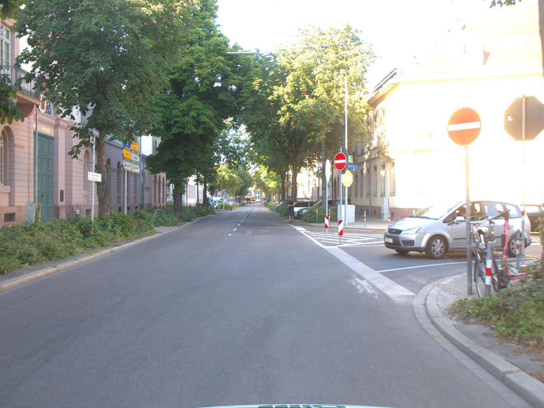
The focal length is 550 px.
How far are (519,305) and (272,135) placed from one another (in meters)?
38.7

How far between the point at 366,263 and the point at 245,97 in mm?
23707

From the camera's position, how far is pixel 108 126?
1955 centimetres

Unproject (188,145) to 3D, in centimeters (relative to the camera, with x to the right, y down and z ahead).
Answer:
(-565, -378, 3720)

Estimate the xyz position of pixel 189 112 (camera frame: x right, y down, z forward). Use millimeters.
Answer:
(-5154, -5410, 34164)

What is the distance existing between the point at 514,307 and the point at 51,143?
96.4ft

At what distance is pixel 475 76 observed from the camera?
32287 millimetres

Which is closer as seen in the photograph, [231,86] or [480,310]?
[480,310]

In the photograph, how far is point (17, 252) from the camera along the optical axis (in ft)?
40.8

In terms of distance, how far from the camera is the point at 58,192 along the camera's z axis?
31.0m

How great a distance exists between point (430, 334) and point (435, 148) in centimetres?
2840

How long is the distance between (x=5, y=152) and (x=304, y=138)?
20.8 meters

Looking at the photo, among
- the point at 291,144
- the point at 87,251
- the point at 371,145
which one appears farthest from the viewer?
the point at 291,144

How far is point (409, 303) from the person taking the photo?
26.0 ft

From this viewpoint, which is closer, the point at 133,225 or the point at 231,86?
the point at 133,225

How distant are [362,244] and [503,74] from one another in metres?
19.0

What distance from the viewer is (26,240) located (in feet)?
43.7

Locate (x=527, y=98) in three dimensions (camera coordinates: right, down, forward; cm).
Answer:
(1470, -579, 3148)

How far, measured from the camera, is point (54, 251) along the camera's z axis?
1353 centimetres

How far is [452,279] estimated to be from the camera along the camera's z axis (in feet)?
33.3

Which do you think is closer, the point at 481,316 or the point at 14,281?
the point at 481,316

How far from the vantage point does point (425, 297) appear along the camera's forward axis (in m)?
8.56

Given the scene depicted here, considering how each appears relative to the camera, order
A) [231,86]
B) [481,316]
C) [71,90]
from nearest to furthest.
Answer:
1. [481,316]
2. [71,90]
3. [231,86]
